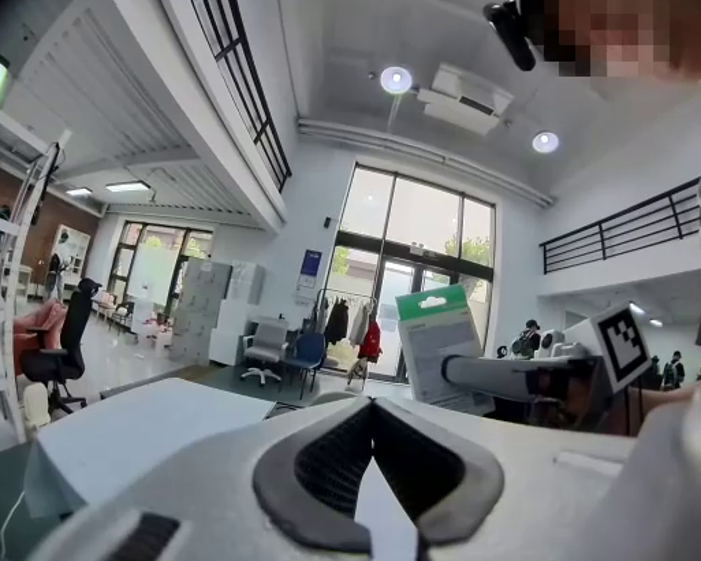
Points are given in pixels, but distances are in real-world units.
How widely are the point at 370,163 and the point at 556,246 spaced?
4.821 metres

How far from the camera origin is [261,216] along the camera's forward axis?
317.0 centimetres

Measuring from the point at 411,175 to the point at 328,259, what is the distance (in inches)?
111.75

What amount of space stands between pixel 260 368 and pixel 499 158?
677.4cm

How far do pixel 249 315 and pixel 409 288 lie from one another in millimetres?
2988

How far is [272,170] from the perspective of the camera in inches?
136.80

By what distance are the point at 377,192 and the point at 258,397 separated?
4318 mm

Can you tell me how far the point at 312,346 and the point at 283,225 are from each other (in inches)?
93.77

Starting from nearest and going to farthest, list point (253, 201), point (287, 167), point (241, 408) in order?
point (241, 408) → point (253, 201) → point (287, 167)

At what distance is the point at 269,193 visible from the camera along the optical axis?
9.851 feet

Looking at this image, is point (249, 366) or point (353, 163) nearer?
point (249, 366)

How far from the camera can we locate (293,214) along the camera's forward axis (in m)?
3.927

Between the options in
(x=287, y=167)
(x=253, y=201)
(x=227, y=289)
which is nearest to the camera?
(x=253, y=201)

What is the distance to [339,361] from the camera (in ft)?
12.142

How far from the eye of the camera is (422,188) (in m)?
4.459

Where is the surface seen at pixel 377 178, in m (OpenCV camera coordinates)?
(0.586, -2.321, 4.430)

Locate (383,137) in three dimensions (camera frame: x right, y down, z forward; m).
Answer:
(0.624, -2.994, 3.838)

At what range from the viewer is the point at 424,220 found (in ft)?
14.061

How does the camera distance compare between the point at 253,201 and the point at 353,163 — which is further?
the point at 353,163

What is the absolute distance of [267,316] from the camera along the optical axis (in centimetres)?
325.8

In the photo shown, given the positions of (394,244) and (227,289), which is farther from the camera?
(394,244)

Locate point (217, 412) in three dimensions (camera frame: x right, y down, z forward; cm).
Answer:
(-47.5, 44.8, 58.1)

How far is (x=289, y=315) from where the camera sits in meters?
3.559
